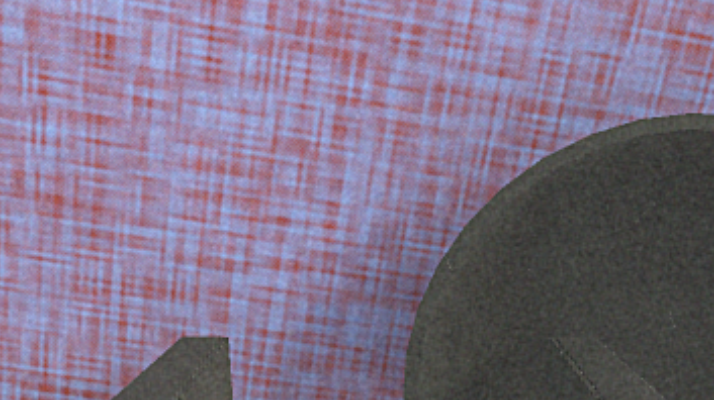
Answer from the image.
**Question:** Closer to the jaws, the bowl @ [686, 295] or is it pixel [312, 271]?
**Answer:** Nearer: pixel [312, 271]

